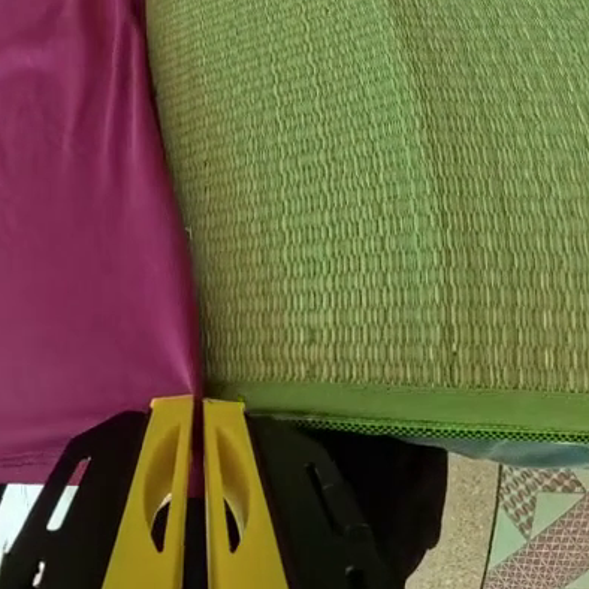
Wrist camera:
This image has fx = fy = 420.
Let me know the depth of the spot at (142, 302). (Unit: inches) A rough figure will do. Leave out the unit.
9
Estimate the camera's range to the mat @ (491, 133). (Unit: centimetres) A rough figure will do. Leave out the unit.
19
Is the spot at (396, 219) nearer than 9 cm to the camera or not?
No.
